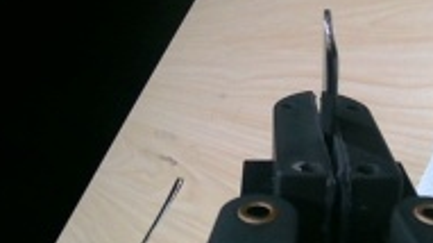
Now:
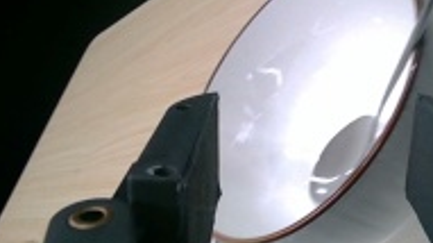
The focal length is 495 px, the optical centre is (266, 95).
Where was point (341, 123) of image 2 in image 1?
out of view
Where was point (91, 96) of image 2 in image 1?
[235, 10]
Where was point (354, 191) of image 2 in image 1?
out of view
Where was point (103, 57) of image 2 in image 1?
out of view
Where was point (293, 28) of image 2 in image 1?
out of view
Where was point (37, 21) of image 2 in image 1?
out of view
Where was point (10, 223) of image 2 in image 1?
[139, 127]
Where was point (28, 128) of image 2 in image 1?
[141, 15]
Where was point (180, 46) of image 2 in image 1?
out of view
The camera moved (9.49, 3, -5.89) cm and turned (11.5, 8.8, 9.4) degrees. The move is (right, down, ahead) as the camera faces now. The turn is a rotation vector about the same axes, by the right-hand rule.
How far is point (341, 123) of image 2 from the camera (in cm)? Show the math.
In image 1: out of view, so can't triangulate
Depth ≈ 21.0 cm
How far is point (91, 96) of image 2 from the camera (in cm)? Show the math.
In image 1: (235, 10)
Lens distortion: small
With the camera's turn undone = (235, 10) rotated by (-11.5, -8.8, -9.4) degrees = (153, 122)
Disparity in x = 153 - 91 = 62 px
Pixels from centre = 153 - 266 = -113 px
Depth = (focal length * move right - pixels from centre * move ahead) / disparity = (495 * 9.49 - (-113) * (-5.89)) / 62 = (4697.55 - 665.57) / 62 = 4031.98 / 62 = 65.0 cm
